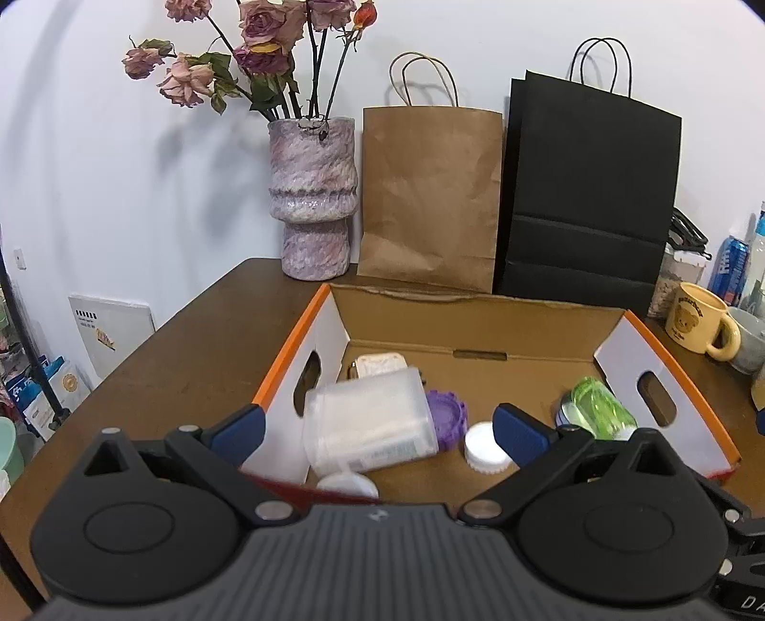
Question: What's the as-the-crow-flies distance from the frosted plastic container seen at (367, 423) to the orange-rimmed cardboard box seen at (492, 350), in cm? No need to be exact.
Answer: 20

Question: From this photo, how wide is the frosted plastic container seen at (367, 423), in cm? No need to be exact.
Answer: 8

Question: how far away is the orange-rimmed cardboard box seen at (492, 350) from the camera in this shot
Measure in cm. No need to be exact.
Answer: 37

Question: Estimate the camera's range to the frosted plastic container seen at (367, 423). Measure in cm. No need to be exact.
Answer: 22

